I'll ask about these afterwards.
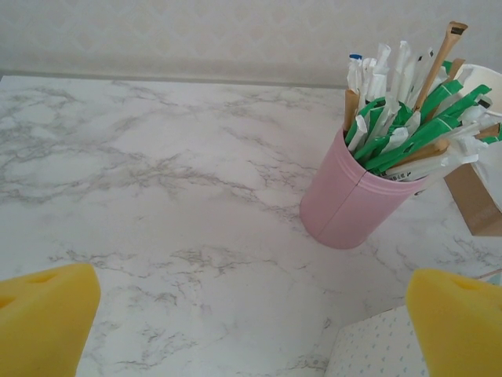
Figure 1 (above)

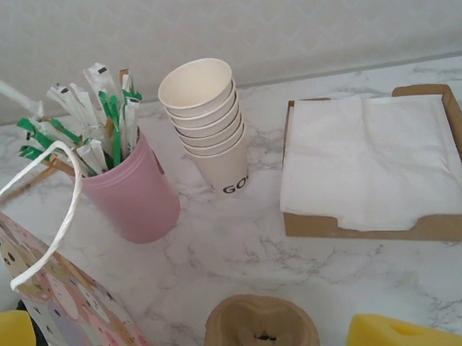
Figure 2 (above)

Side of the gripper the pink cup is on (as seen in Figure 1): right
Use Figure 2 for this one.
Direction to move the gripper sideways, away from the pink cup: right.
